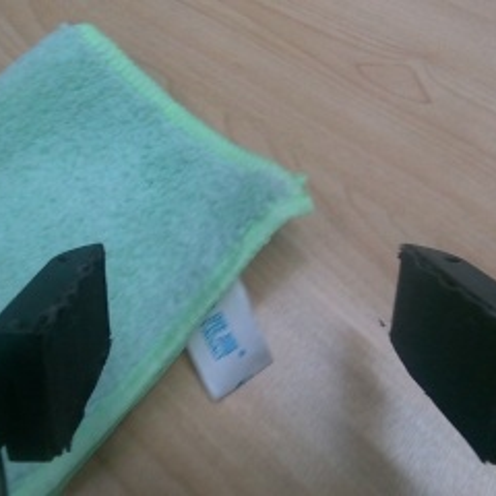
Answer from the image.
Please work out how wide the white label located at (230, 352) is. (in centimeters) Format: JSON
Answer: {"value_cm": 2.1}
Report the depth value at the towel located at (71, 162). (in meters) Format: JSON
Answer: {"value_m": 0.152}
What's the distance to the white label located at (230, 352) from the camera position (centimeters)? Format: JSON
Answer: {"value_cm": 12.9}
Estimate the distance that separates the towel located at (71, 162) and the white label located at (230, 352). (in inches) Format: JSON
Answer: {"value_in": 3.3}
